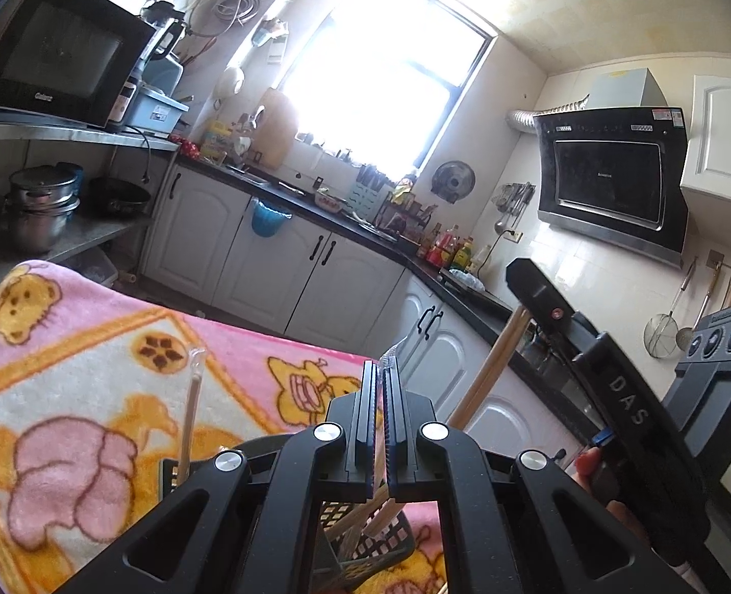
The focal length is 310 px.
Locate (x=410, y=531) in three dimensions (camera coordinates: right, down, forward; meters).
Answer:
(0.032, 0.176, 0.187)

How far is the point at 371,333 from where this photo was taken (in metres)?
1.66

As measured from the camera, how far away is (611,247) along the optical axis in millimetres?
1072

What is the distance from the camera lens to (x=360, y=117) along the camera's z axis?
1849 millimetres

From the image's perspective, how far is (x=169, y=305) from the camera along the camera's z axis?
52.87 inches

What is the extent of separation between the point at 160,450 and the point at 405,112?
223.7 cm

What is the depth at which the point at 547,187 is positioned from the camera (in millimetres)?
1389

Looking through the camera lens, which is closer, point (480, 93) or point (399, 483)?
point (399, 483)

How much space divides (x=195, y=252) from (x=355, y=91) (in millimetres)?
1447

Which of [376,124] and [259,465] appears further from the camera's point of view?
[376,124]

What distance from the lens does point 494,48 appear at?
170.8cm

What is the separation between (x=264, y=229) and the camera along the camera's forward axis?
1314 mm

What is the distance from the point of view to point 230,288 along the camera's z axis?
1438 mm

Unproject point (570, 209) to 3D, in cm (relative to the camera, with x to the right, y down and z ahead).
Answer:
(98.9, -42.7, 124.8)

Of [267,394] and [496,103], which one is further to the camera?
[496,103]

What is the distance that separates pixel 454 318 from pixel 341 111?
5.131 feet

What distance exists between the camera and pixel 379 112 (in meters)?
1.86

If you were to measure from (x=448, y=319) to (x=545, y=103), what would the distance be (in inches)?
79.89

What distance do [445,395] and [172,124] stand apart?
152.6cm

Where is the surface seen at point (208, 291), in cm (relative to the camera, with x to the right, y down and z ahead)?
(-77.5, -2.6, 142.4)

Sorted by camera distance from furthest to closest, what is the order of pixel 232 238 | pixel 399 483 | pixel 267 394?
1. pixel 232 238
2. pixel 267 394
3. pixel 399 483

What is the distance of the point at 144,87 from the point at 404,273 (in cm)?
141.7

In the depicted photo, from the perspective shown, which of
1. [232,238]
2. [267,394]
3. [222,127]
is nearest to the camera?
[267,394]
